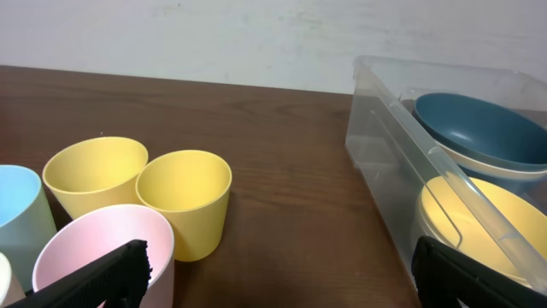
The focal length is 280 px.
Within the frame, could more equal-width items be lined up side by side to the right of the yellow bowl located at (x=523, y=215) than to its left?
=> No.
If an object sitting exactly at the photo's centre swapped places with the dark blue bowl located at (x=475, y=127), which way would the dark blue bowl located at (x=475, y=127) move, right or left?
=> Left.
